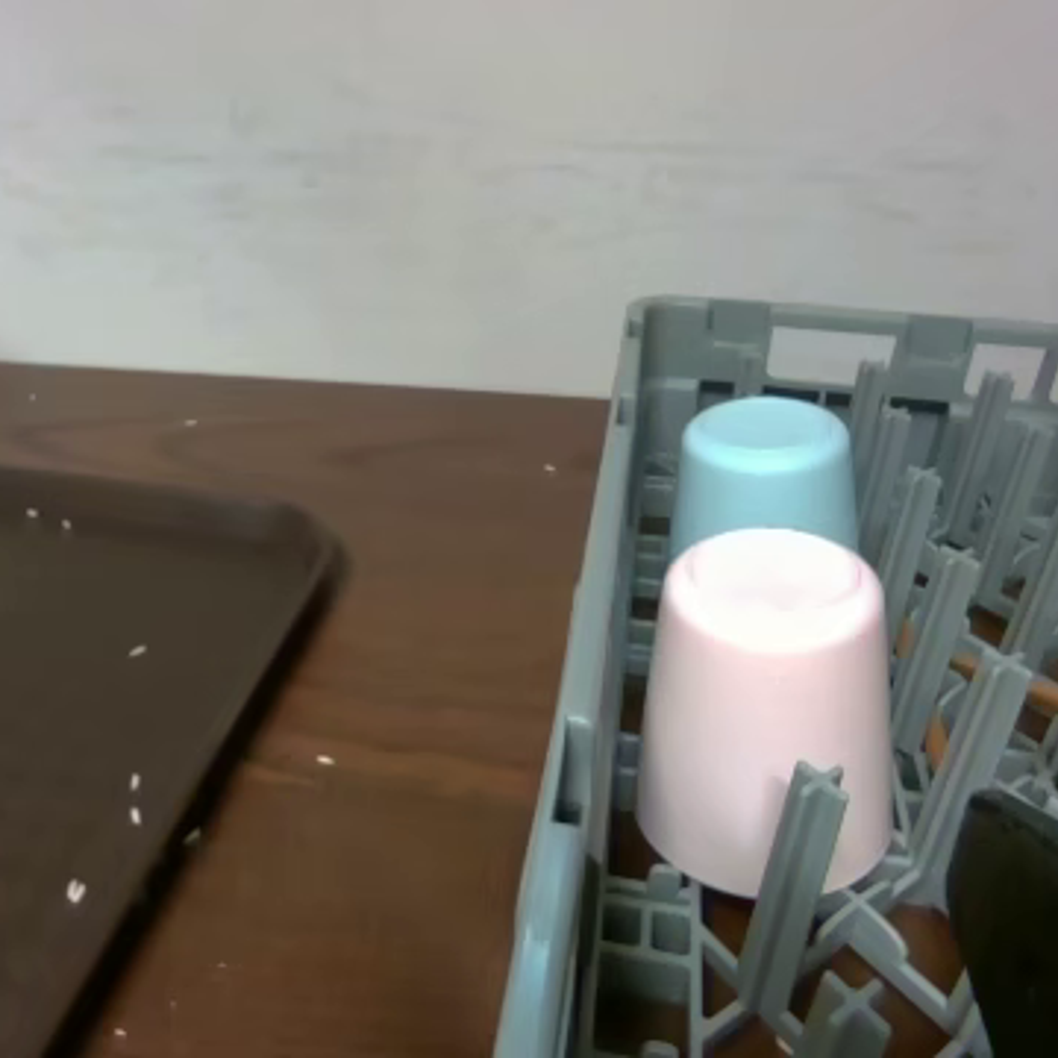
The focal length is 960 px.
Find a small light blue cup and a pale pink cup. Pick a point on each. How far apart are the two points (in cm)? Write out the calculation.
Small light blue cup: at (762, 480), depth ≈ 30.6 cm
Pale pink cup: at (768, 671), depth ≈ 23.4 cm
Gap across the image ≈ 5.4 cm
Depth gap = 30.6 − 23.4 = 7.2 cm
Distance = √(gap across the image² + depth gap²) = √(5.4² + 7.2²) = 9.0 cm
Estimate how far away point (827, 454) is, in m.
0.308
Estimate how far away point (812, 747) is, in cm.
23.9
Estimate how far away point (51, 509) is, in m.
0.478
